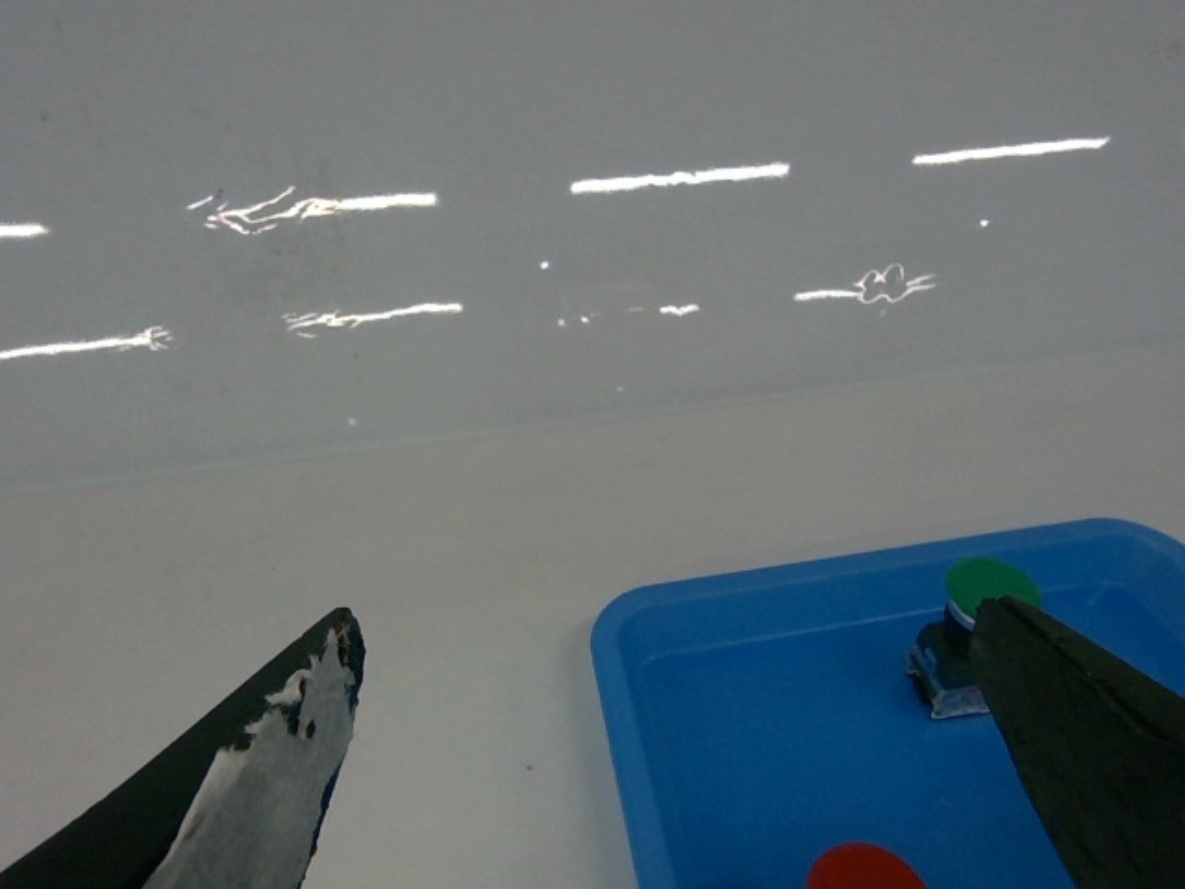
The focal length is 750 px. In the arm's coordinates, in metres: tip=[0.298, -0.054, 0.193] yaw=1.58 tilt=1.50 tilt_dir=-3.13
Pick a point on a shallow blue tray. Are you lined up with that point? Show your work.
Shallow blue tray: at (774, 739)
Going straight down, the gripper lands: below the picture
Offset right in the picture ~ 0.063 m
Offset up in the picture ~ 0.139 m
Picture right, in the arm's axes = (cos(yaw), sin(yaw)) = (cos(1.58), sin(1.58)) = (-0.009, 1.000)
Picture up, in the arm's axes = (-sin(yaw), cos(yaw)) = (-1.000, -0.009)
Move = offset right * picture right + offset up * picture up = 0.063 * (-0.009, 1.000) + 0.139 * (-1.000, -0.009) = (-0.140, 0.062) m
New position = tip + move = (0.298, -0.054) + (-0.140, 0.062) = (0.158, 0.008) m
Distance to move = sqrt((-0.140)**2 + 0.062**2) = 0.153 m
Lined up (within 0.02 m)? 0.153 >= 0.02, so no
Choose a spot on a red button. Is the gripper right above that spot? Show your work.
Red button: at (841, 862)
Going straight down, the gripper lands: below the picture
Offset right in the picture ~ 0.059 m
Offset up in the picture ~ 0.049 m
Picture right, in the arm's axes = (cos(yaw), sin(yaw)) = (cos(1.58), sin(1.58)) = (-0.009, 1.000)
Picture up, in the arm's axes = (-sin(yaw), cos(yaw)) = (-1.000, -0.009)
Move = offset right * picture right + offset up * picture up = 0.059 * (-0.009, 1.000) + 0.049 * (-1.000, -0.009) = (-0.050, 0.059) m
New position = tip + move = (0.298, -0.054) + (-0.050, 0.059) = (0.248, 0.005) m
Distance to move = sqrt((-0.050)**2 + 0.059**2) = 0.077 m
Lined up (within 0.02 m)? 0.077 >= 0.02, so no
